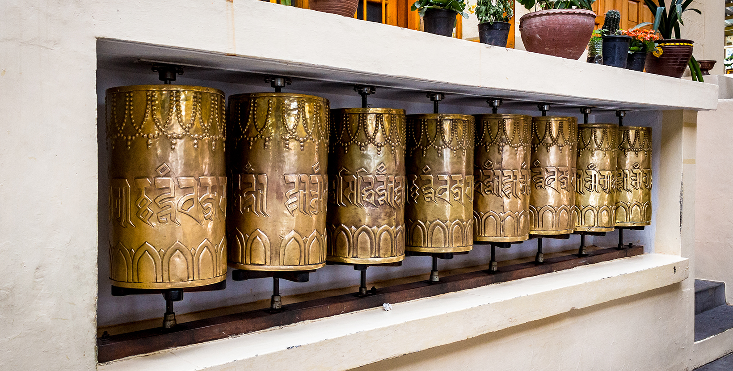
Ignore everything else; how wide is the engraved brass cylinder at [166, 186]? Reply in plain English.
Edge to edge, the engraved brass cylinder at [166, 186] spans 0.31 metres.
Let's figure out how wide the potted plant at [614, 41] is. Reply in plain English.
The real width of the potted plant at [614, 41] is roughly 0.11 metres.
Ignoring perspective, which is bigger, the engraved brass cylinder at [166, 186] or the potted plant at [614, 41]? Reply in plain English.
Between the potted plant at [614, 41] and the engraved brass cylinder at [166, 186], the bigger item is the engraved brass cylinder.
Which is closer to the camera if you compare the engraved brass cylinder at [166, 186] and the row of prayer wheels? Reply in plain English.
From the camera's viewpoint, the closer of the engraved brass cylinder at [166, 186] and the row of prayer wheels is the engraved brass cylinder.
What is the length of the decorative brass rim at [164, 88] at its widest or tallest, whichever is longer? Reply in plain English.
A ruler laid along the decorative brass rim at [164, 88] would read about 0.31 metres.
